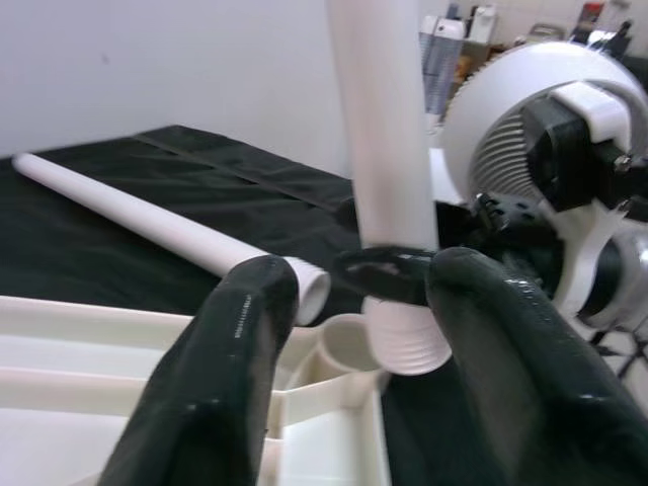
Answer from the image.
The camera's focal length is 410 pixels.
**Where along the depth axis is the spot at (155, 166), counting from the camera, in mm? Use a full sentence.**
In this image, the depth of the spot at (155, 166) is roughly 519 mm.

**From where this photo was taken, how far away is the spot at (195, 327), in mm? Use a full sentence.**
The spot at (195, 327) lies at roughly 67 mm from the camera.

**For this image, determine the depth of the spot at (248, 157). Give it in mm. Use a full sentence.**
In camera coordinates, the spot at (248, 157) has a depth of 618 mm.

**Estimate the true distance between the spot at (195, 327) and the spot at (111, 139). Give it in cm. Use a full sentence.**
From the spot at (195, 327) to the spot at (111, 139) it is 56.1 cm.

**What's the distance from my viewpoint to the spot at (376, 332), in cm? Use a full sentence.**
In camera coordinates, the spot at (376, 332) has a depth of 21.0 cm.

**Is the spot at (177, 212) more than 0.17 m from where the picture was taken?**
Yes

